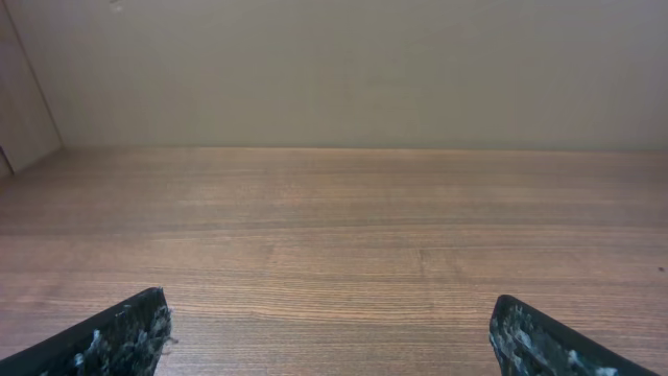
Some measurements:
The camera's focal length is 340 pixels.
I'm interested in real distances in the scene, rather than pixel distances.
Between the spot at pixel [215, 171] and the spot at pixel [65, 195], what's the distance?
21.2cm

Guess how far the spot at pixel [90, 126] is from the lens.
64.0cm

What's the range from the camera to the spot at pixel [215, 171]?
55.0cm

please estimate depth for the spot at pixel [618, 186]
49.9cm

What's the depth to the spot at pixel [284, 279]?
34.0cm

Would you say the spot at pixel [381, 141] or the spot at pixel [644, 221] is farther from the camera?
the spot at pixel [381, 141]

